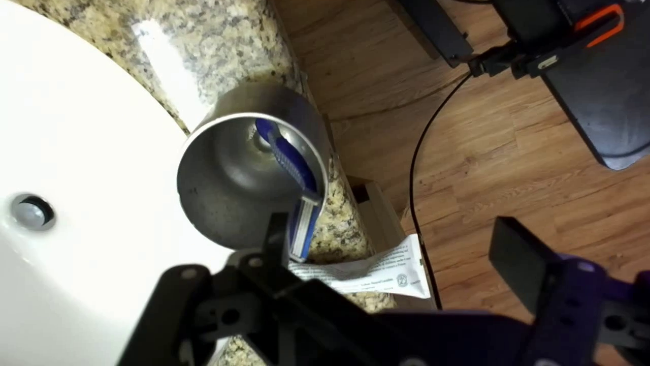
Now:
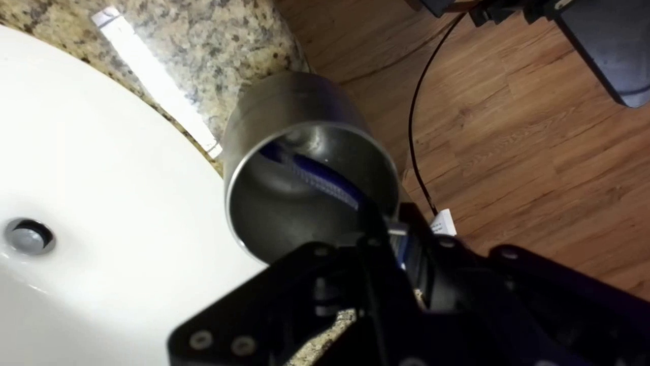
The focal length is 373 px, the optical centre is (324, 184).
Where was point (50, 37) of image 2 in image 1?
[83, 32]
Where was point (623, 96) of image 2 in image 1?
[605, 158]
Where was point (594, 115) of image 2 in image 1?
[599, 180]
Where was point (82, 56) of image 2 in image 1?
[107, 51]
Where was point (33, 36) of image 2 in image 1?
[69, 29]
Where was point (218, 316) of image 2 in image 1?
on the gripper
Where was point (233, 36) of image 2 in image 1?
[239, 52]
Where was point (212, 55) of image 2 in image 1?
[218, 65]
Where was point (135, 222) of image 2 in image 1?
[128, 206]
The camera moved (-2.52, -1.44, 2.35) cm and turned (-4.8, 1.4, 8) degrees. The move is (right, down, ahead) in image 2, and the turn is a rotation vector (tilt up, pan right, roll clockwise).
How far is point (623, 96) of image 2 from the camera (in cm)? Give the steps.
Match in image 1: (605, 158)
Lens distortion: small
With the camera's turn undone = (605, 158) rotated by (4.8, -1.4, -8) degrees = (586, 89)
Disparity in x = 586 - 623 = -37 px
Pixels from centre = 586 - 324 = 262 px
Depth = (focal length * move right - pixels from centre * move ahead) / disparity = (373 * (-2.52) - 262 * 2.35) / (-37) = (-939.96 - 615.7) / (-37) = -1555.66 / (-37) = 42.0 cm
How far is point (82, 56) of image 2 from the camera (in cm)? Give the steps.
Match in image 1: (107, 51)
Lens distortion: small
With the camera's turn undone = (107, 51) rotated by (4.8, -1.4, -8) degrees = (68, 46)
Disparity in x = 68 - 82 = -14 px
Pixels from centre = 68 - 324 = -256 px
Depth = (focal length * move right - pixels from centre * move ahead) / disparity = (373 * (-2.52) - (-256) * 2.35) / (-14) = (-939.96 - (-601.6)) / (-14) = -338.36 / (-14) = 24.2 cm
